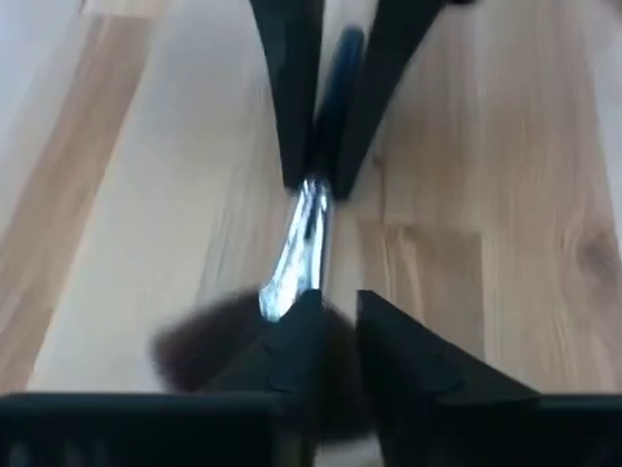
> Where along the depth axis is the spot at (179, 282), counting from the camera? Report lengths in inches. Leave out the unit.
5.3
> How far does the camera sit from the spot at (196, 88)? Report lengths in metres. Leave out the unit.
0.165
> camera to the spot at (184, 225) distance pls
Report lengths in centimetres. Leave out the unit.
14.2
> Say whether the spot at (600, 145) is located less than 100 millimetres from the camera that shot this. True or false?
False.
